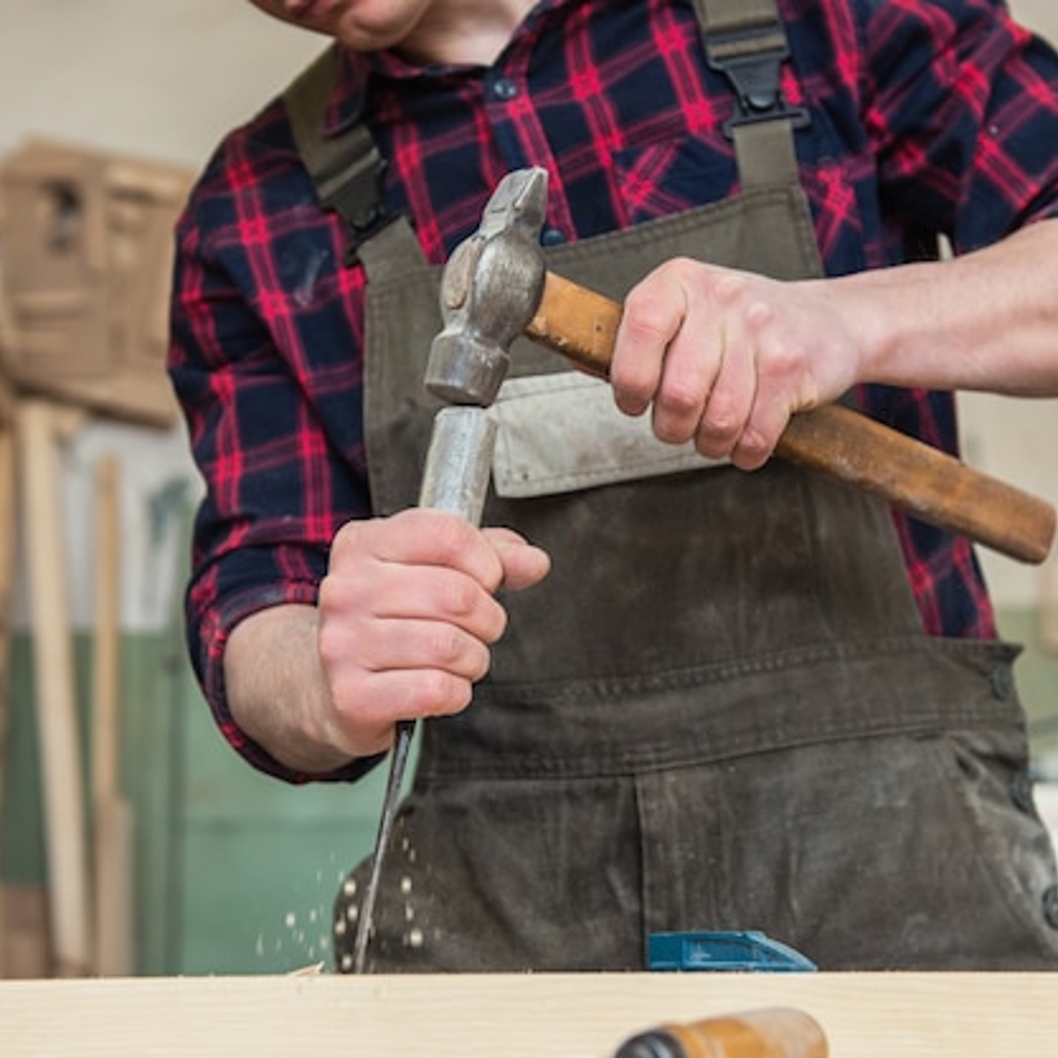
<question>Is the wooden hammer handle at [835, 440] more than 0.02m in width? Yes or no?</question>
<answer>Yes.</answer>
